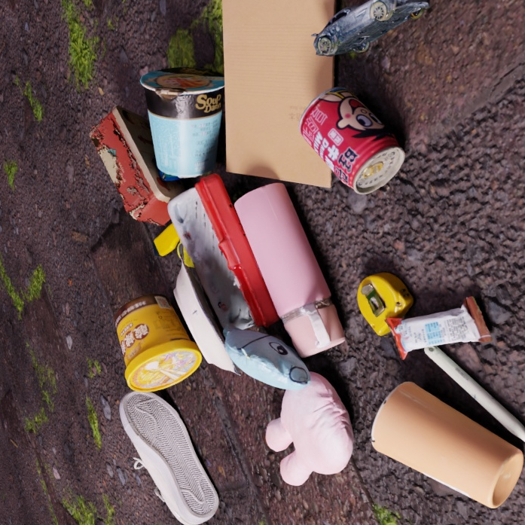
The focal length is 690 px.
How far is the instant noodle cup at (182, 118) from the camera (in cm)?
89.4
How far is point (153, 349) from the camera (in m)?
1.007
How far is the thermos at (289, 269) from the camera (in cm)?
79.1
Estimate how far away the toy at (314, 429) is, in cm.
84.3
